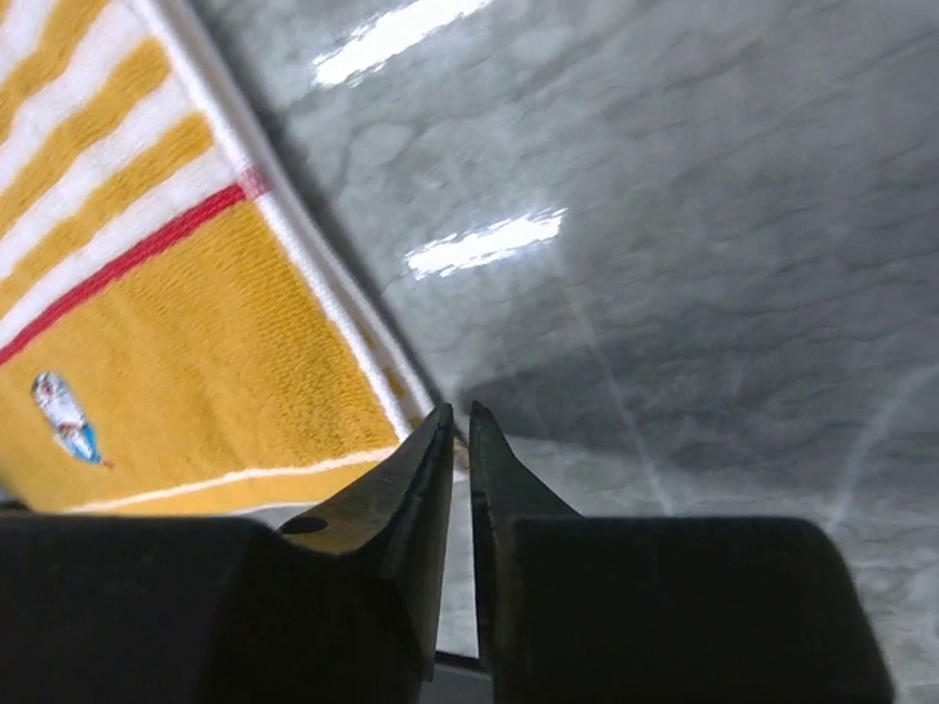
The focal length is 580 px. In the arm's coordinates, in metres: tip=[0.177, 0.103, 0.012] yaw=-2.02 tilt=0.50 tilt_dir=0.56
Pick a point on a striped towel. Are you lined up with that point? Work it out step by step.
Striped towel: pixel (197, 363)
Where the gripper would land: (460, 420)
Gap right in the image ≈ -0.088 m
Gap up in the image ≈ -0.004 m
Image right, in the arm's axes = (cos(yaw), sin(yaw)) = (cos(-2.02), sin(-2.02)) = (-0.434, -0.901)
Image up, in the arm's axes = (-sin(yaw), cos(yaw)) = (0.901, -0.434)
Move = gap right * image right + gap up * image up = -0.088 * (-0.434, -0.901) + (-0.004) * (0.901, -0.434) = (0.035, 0.081) m
Target = tip + move = (0.177, 0.103) + (0.035, 0.081) = (0.212, 0.184) m
Distance to move = sqrt(0.035^2 + 0.081^2) = 0.088 m
Lined up (within 0.02 m)? 0.088 >= 0.02, so no
